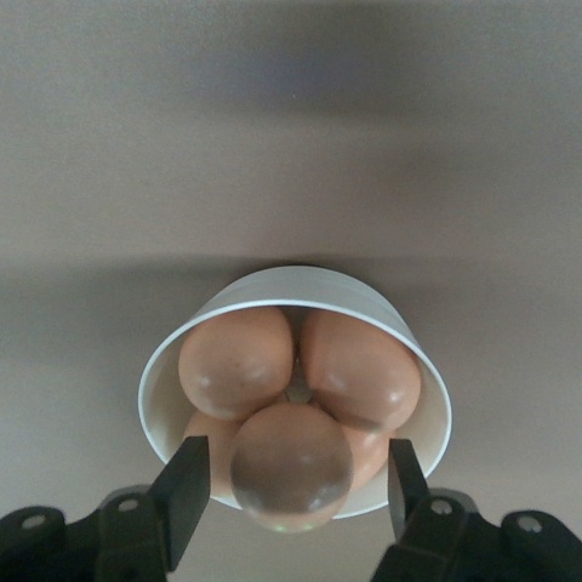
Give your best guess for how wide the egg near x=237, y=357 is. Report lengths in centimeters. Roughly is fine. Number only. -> 4
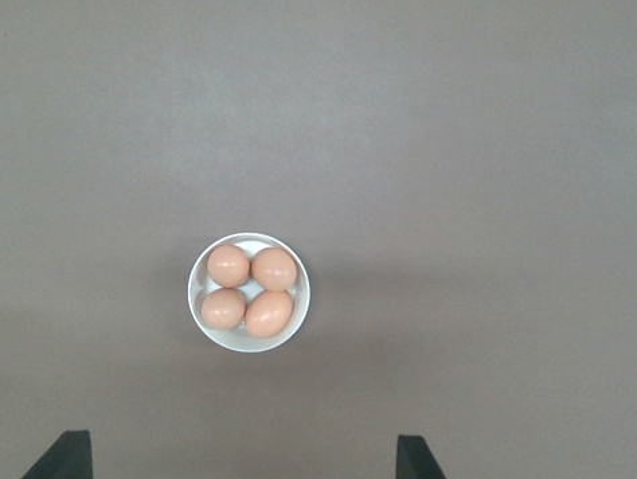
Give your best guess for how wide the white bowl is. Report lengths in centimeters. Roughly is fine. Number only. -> 12
